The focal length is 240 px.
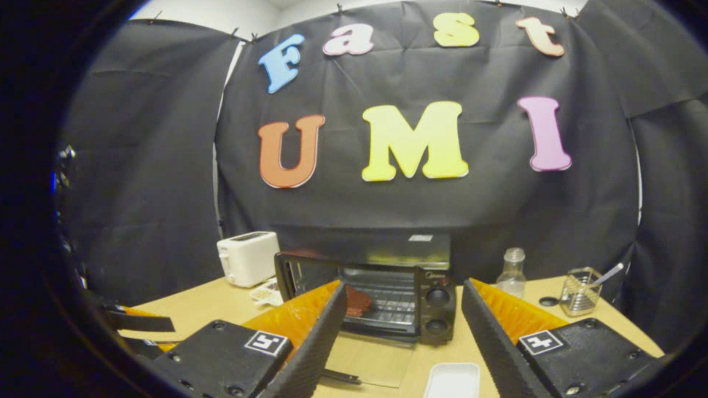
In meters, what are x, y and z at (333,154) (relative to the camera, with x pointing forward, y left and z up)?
(0.832, 0.077, 0.179)

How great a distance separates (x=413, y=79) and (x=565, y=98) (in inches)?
22.95

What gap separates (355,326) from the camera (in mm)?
419

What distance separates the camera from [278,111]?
89.7 centimetres

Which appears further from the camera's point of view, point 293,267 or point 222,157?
point 222,157

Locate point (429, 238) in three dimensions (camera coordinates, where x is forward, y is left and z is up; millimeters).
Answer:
(533, -180, -110)

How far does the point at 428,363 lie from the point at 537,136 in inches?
30.83

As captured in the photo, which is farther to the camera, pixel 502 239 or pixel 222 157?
pixel 222 157

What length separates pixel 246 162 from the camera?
36.24 inches

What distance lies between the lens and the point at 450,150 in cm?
69.3

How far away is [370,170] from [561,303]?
29.34 inches

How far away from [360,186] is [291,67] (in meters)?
0.71

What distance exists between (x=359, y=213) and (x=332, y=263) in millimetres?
397

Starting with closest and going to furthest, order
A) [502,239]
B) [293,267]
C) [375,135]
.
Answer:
[293,267], [502,239], [375,135]

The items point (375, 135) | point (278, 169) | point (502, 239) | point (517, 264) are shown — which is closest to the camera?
point (517, 264)

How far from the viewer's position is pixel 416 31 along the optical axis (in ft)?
2.36

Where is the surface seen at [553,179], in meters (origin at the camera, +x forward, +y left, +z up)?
(0.544, -0.632, 0.069)

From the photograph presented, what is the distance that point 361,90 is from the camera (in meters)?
0.81

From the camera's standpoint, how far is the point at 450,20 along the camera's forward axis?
65.6 cm

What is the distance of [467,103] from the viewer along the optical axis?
666 millimetres

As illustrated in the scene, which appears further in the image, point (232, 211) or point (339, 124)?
point (232, 211)

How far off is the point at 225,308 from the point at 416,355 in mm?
528

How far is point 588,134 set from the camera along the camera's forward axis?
1.531 feet
